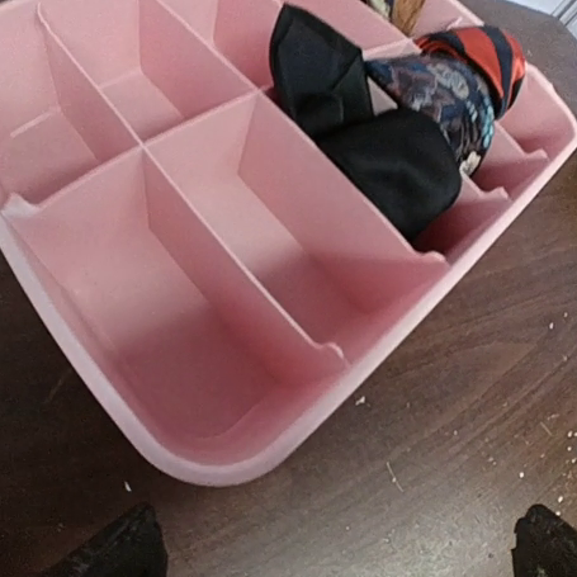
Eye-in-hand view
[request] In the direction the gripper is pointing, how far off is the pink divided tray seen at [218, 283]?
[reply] about 100 millimeters
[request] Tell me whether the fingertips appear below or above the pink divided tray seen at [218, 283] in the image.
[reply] below
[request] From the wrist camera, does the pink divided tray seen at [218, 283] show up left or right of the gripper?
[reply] left
